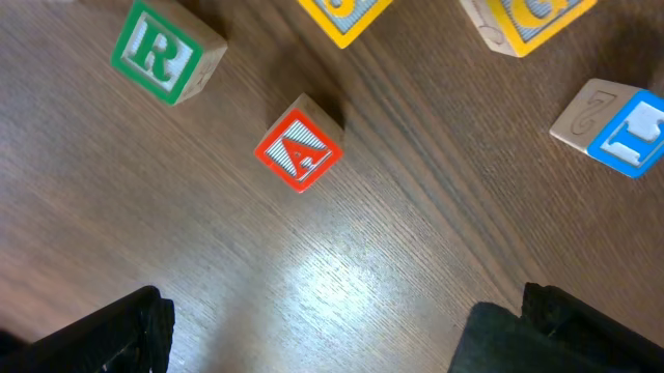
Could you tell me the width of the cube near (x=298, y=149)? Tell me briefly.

In reality, the cube near (x=298, y=149) is 3.1 centimetres wide.

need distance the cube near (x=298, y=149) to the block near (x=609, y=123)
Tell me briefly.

The distance from the cube near (x=298, y=149) to the block near (x=609, y=123) is 13.1 centimetres.

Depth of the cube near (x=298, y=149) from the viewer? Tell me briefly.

Along the camera's viewing axis, the cube near (x=298, y=149) is 14.9 centimetres out.

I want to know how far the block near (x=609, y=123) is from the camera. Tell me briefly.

The block near (x=609, y=123) has a depth from the camera of 13.9 centimetres.

